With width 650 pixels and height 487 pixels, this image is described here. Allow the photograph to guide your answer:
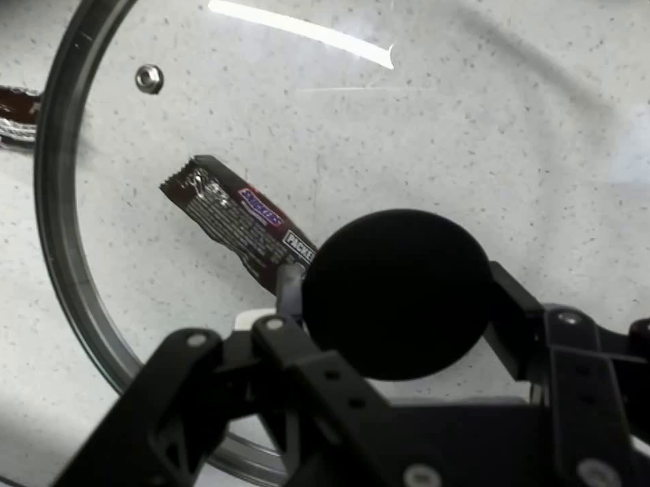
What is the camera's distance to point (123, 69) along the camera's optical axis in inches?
10.66

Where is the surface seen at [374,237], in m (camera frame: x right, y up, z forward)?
(0.015, 0.002, 0.149)

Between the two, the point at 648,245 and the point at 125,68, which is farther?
the point at 648,245

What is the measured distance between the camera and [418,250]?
15.0cm

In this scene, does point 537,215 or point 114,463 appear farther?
point 537,215

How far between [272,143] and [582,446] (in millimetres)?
240

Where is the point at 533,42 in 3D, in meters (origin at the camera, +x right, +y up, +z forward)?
(0.111, 0.108, 0.269)

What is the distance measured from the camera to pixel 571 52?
27.2 centimetres

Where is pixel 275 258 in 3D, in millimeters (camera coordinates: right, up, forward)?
(-29, -8, 284)

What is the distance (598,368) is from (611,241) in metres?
0.25

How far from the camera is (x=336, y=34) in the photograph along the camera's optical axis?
26.6 cm

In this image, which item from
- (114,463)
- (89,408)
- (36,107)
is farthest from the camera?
(89,408)

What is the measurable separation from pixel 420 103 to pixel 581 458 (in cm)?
23.5

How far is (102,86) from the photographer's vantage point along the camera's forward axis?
0.27m

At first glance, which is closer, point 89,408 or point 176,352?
point 176,352

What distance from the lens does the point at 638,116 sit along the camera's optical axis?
28.5 centimetres

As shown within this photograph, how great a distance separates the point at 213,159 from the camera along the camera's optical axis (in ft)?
0.94

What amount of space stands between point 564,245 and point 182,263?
9.46 inches

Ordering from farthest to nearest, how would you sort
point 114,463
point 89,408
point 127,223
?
point 89,408 → point 127,223 → point 114,463

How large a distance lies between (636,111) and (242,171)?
22.4 cm

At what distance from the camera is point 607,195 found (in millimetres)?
302

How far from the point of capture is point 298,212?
0.30 meters
